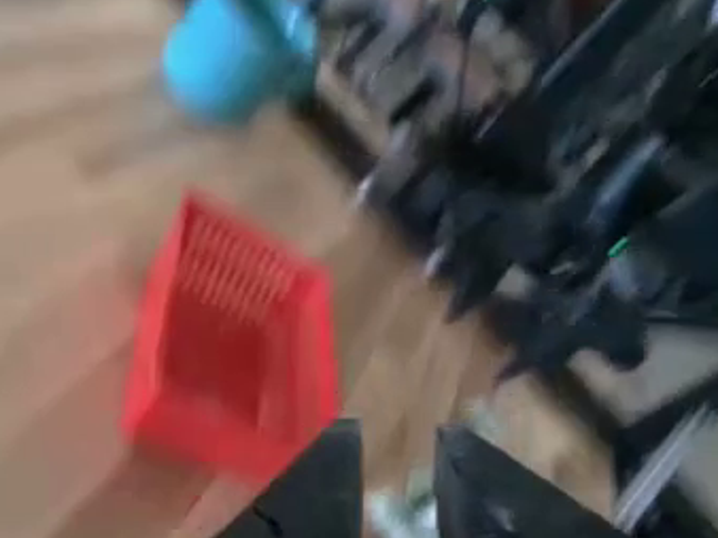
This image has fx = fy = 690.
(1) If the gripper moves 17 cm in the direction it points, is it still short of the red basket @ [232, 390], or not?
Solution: Yes
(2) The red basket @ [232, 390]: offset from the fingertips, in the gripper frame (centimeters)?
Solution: 7.8 cm left / 11.6 cm down / 28.7 cm forward
